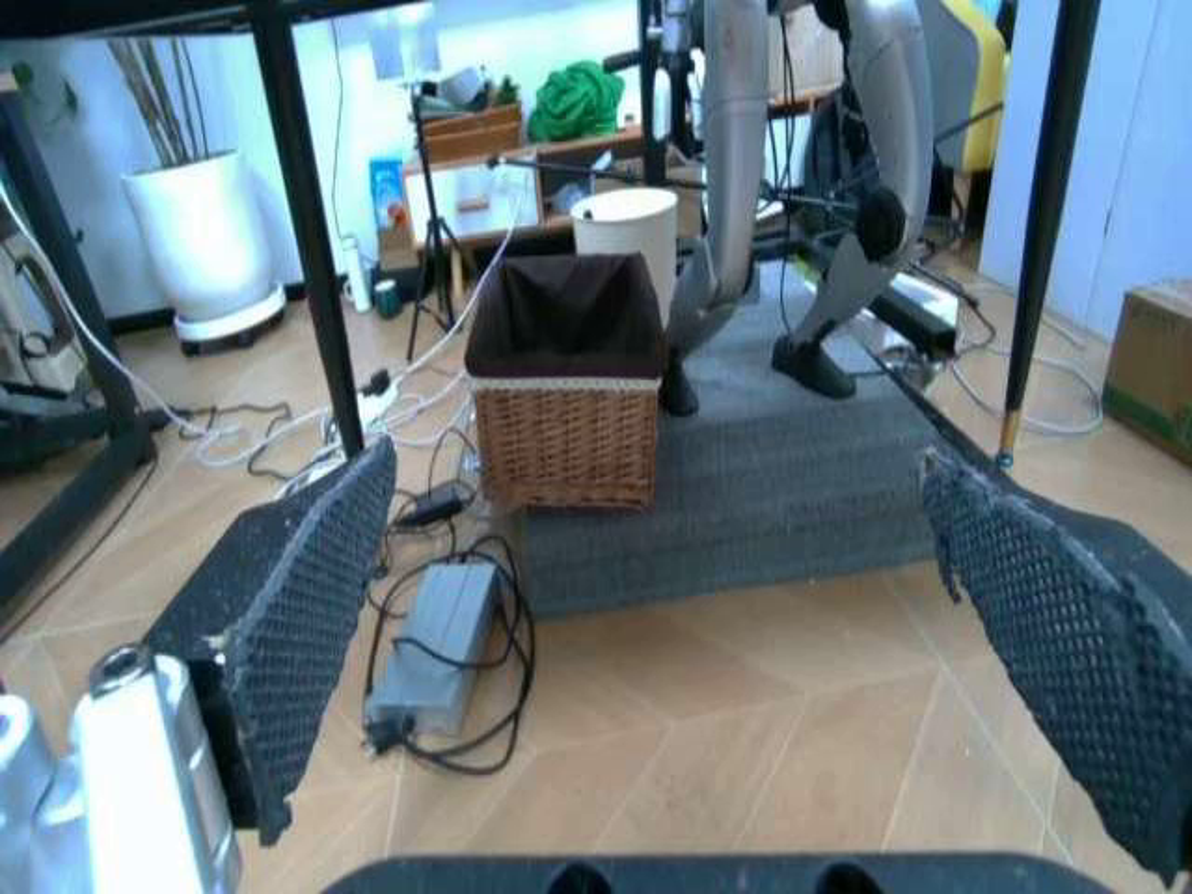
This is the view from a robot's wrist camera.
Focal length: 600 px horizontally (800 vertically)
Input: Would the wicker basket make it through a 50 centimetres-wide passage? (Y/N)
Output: Y
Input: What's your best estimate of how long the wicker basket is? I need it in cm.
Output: 44.8 centimetres
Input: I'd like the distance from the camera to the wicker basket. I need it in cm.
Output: 93.3 centimetres
